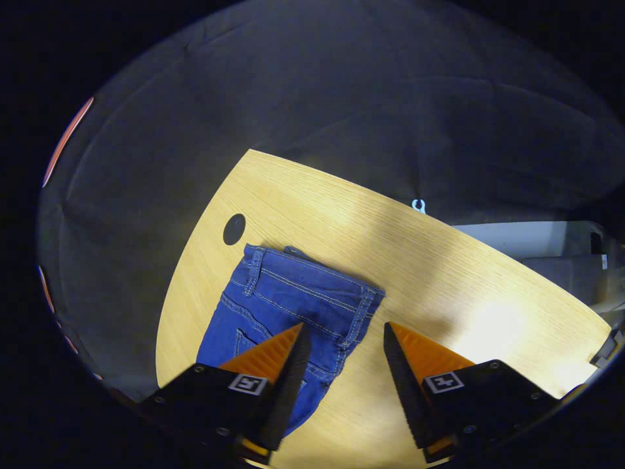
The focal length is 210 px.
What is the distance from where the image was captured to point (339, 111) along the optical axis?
346mm

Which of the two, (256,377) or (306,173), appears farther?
(306,173)

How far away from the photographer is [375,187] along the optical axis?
55.4 cm

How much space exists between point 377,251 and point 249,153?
0.336 m

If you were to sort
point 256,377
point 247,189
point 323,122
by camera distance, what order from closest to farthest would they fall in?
point 256,377, point 247,189, point 323,122

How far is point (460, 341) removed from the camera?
0.112 metres

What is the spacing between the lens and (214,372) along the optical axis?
2.72 inches

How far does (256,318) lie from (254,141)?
0.356m

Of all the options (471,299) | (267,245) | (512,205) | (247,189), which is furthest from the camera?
(512,205)

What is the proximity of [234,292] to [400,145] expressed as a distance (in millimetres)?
484

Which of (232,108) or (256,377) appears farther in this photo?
(232,108)

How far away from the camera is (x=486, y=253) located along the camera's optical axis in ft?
0.418

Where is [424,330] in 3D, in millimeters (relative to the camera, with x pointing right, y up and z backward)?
(86, -87, -132)

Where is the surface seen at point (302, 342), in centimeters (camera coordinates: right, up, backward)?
(-0.9, -8.3, -12.5)

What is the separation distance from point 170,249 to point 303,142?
0.363 metres

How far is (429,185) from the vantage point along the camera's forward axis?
0.553 m

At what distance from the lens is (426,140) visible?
1.342 feet

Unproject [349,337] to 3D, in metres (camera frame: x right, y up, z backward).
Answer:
(0.028, -0.098, -0.153)

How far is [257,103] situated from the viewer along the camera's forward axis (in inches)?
11.78

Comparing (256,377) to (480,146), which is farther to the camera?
(480,146)

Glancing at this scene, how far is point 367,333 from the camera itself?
15.3 centimetres

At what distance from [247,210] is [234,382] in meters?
0.265

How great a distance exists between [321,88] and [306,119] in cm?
8.0
